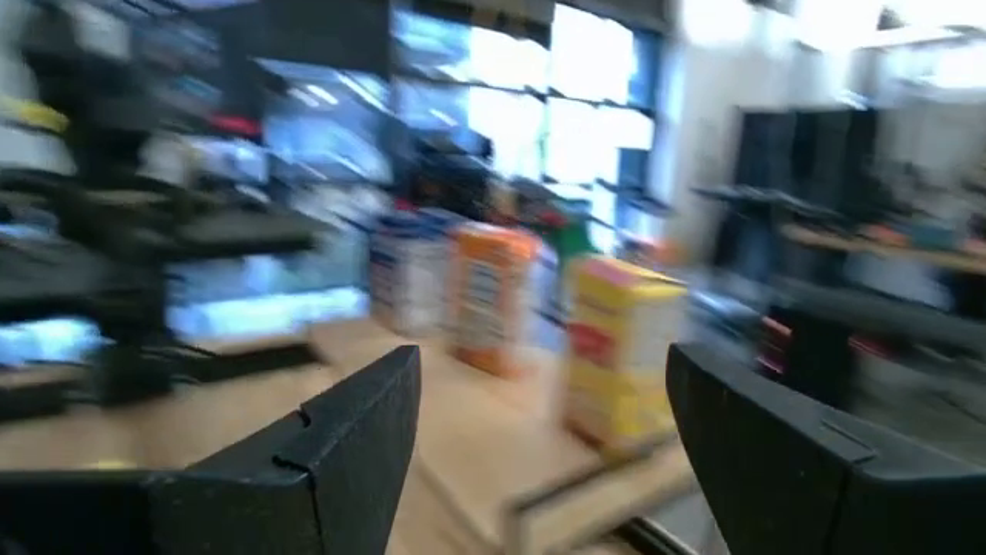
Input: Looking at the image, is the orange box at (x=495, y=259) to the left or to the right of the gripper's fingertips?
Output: left
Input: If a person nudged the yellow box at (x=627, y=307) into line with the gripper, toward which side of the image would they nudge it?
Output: left
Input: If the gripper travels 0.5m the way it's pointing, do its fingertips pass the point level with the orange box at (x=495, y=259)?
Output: yes
